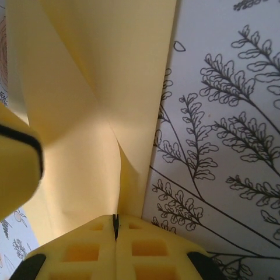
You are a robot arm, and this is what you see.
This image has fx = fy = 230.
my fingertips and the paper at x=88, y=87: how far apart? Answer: 57mm.
